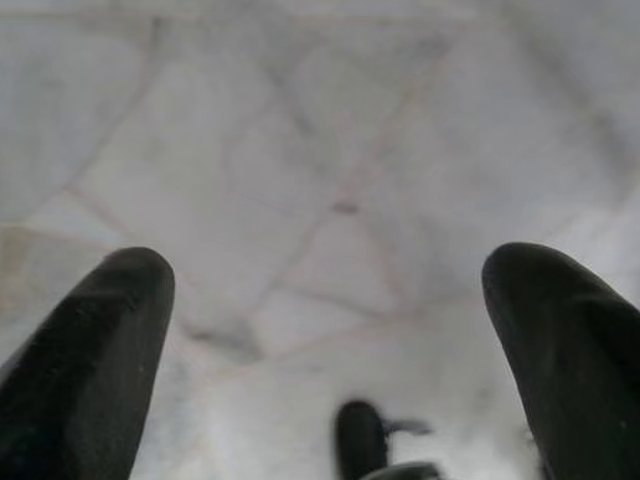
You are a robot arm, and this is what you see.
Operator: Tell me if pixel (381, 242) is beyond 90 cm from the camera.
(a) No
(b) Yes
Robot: a
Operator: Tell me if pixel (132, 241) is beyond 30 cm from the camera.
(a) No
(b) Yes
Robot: b
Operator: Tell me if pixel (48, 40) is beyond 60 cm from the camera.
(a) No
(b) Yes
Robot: b
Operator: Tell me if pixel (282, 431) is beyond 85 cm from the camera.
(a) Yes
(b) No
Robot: b
